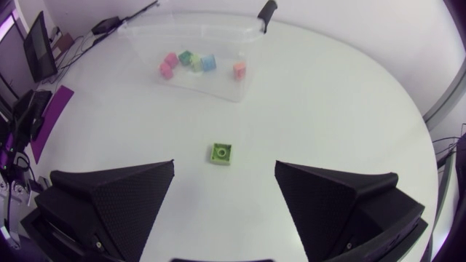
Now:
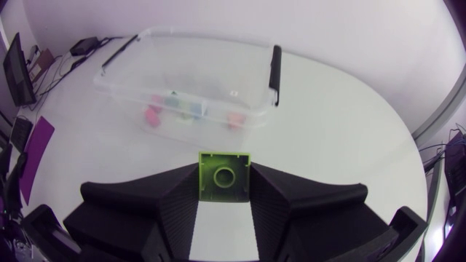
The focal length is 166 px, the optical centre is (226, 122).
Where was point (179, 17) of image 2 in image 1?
out of view
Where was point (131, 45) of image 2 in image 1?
[152, 8]
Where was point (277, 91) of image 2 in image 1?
[265, 22]
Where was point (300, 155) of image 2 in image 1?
[303, 105]
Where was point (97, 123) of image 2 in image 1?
[116, 81]
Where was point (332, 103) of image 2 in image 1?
[338, 68]
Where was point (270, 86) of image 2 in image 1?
[259, 17]
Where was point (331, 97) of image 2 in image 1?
[338, 63]
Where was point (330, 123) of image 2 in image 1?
[335, 83]
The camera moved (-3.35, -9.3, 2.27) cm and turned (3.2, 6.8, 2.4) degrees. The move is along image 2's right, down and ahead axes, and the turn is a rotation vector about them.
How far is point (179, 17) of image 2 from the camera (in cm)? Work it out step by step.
In image 1: out of view, so can't triangulate
Estimated depth ≈ 54.3 cm
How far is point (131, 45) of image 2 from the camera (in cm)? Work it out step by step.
In image 1: (152, 8)
Lens distortion: too large to triangulate
Estimated depth ≈ 26.4 cm
